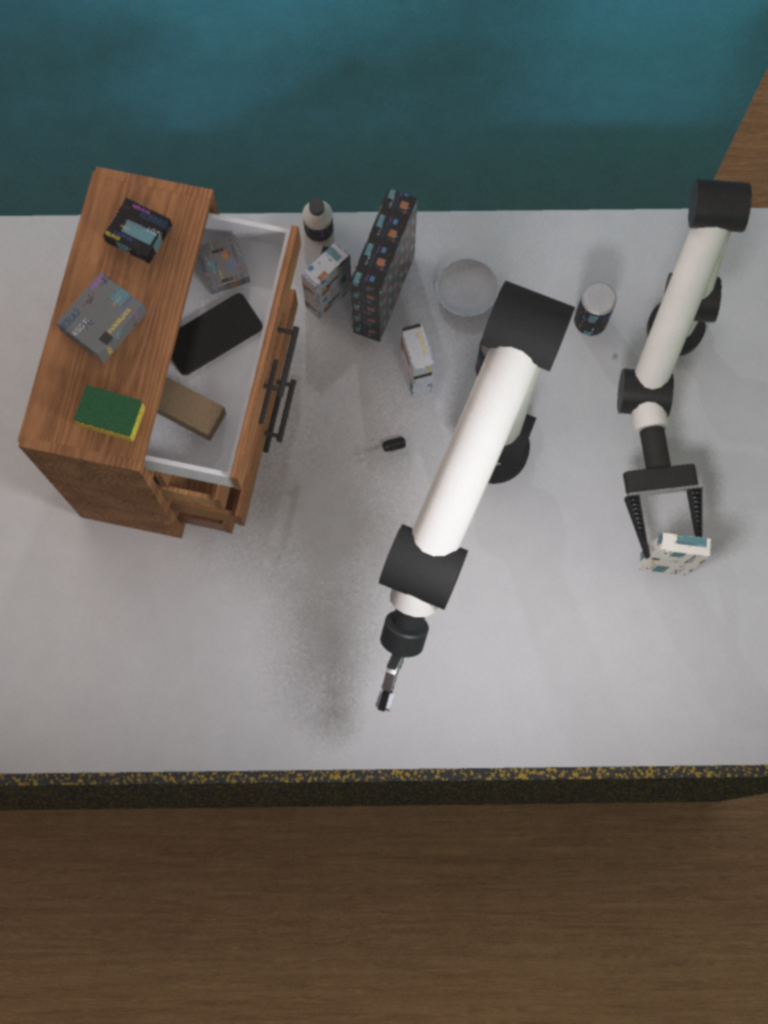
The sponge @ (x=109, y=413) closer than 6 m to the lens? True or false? true
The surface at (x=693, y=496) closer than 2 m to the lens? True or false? false
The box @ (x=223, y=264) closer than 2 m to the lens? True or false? false
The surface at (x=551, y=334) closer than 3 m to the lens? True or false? true
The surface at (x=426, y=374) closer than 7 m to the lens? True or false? true
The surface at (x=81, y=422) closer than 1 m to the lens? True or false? false
